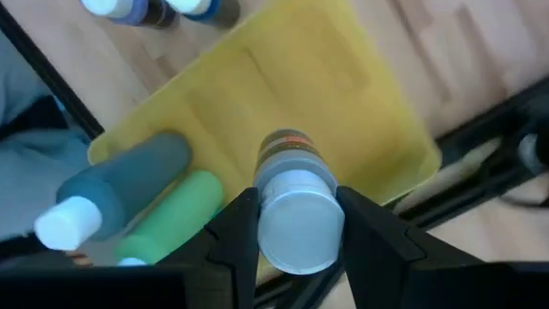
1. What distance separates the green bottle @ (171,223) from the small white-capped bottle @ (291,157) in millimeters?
The direct distance between the green bottle @ (171,223) and the small white-capped bottle @ (291,157) works out to 161 millimetres.
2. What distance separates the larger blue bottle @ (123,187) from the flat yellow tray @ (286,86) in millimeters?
The direct distance between the larger blue bottle @ (123,187) and the flat yellow tray @ (286,86) works out to 172 millimetres.
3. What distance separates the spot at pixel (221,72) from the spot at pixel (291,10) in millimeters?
The direct distance between the spot at pixel (221,72) and the spot at pixel (291,10) works out to 88 millimetres.
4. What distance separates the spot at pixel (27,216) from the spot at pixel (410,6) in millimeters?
The direct distance between the spot at pixel (27,216) and the spot at pixel (410,6) works out to 777 millimetres.
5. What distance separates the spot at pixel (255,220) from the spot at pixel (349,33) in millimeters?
The direct distance between the spot at pixel (255,220) and the spot at pixel (349,33) works out to 248 millimetres.
